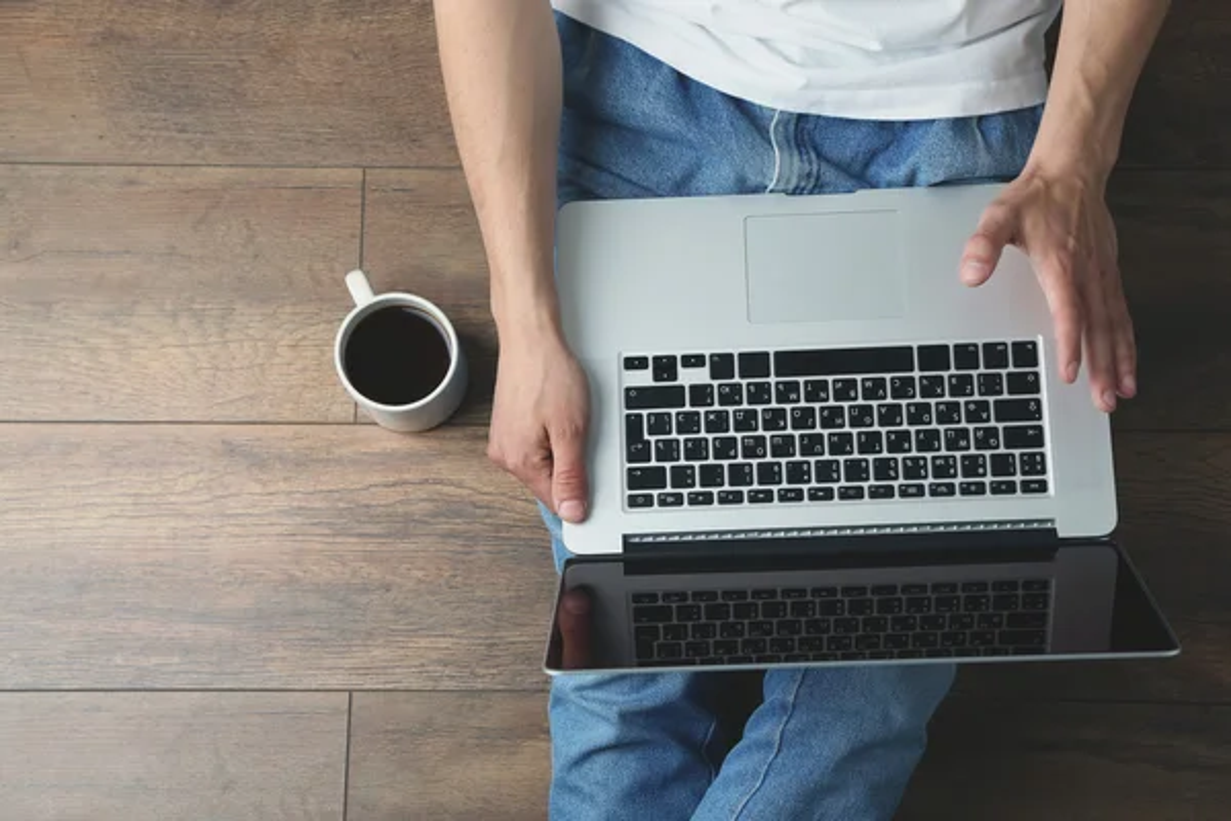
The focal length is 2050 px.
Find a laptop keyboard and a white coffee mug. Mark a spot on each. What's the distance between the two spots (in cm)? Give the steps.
Laptop keyboard: at (836, 423), depth: about 125.6 cm
White coffee mug: at (427, 403), depth: about 146.2 cm
Offset across the image: about 27.0 cm
Depth offset = 146.2 - 125.6 = 20.6 cm
Straight-line distance = sqrt(offset across the image^2 + depth offset^2) = sqrt(27.0^2 + 20.6^2) = 34.0 cm
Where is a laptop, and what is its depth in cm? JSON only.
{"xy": [827, 444], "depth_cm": 125.5}
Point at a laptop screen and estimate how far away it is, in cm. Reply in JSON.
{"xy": [854, 610], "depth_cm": 122.9}
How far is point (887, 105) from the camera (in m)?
1.289
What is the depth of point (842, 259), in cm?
128.0
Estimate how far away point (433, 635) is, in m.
1.507
